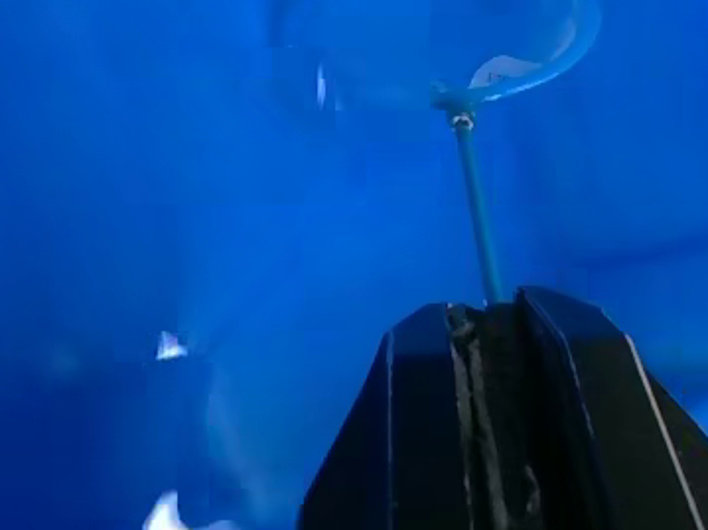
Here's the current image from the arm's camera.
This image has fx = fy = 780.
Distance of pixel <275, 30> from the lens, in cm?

19.9 centimetres.

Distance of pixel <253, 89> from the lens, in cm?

19.5 centimetres.

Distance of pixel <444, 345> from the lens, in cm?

7.5 centimetres.

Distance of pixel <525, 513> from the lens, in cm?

6.2 centimetres.

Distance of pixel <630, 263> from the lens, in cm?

21.6 centimetres.

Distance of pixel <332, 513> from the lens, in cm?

6.1 centimetres.

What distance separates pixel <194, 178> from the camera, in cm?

18.5 centimetres.

